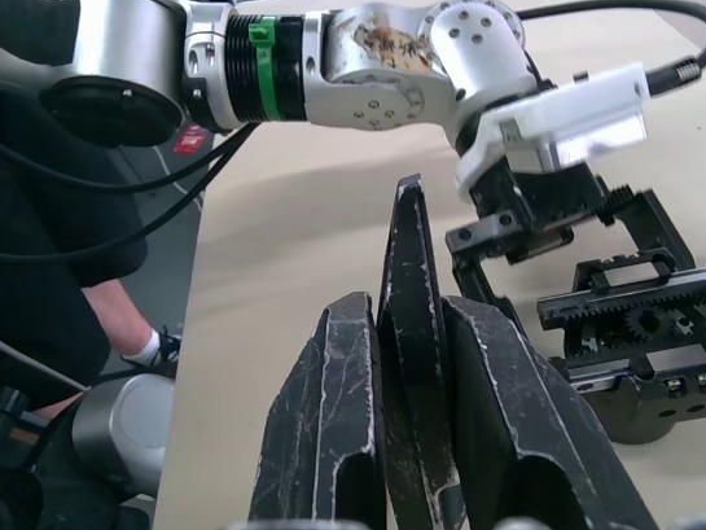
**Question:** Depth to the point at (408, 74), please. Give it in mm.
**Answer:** around 249 mm

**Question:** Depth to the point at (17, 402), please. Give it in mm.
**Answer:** around 446 mm

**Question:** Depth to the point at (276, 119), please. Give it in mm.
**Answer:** around 285 mm

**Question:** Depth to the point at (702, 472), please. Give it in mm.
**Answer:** around 186 mm

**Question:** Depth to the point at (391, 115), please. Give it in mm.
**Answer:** around 274 mm

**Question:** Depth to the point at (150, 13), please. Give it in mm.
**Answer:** around 255 mm

